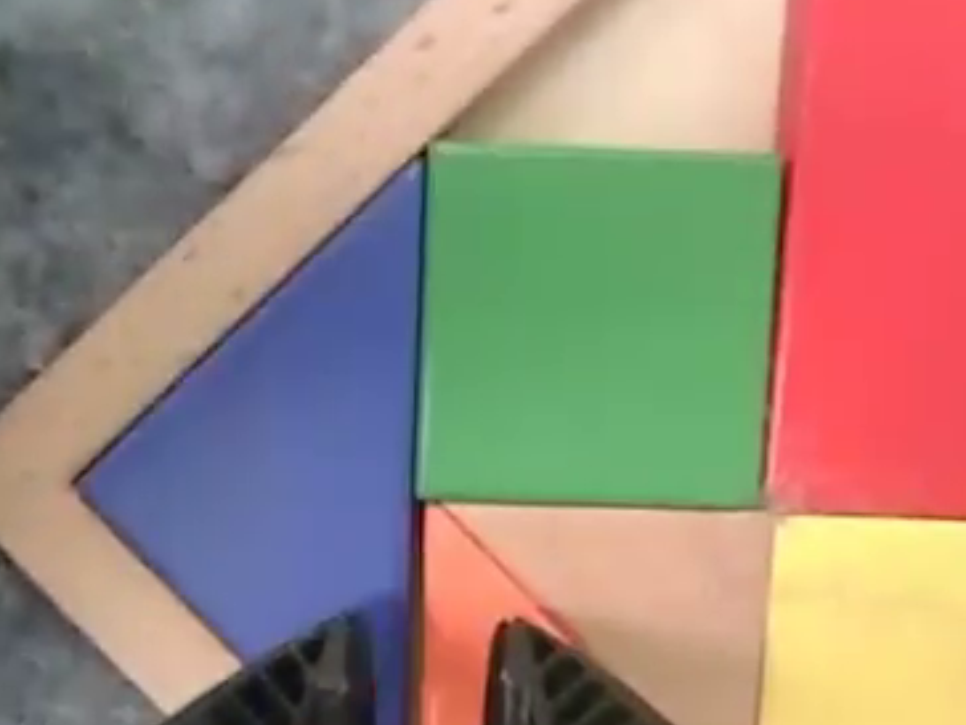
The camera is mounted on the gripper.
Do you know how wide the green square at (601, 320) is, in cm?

3.6

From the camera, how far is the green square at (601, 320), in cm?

12.4

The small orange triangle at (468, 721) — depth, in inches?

5.1

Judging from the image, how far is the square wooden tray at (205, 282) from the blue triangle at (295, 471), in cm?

2.2

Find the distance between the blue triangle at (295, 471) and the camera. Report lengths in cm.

12.7

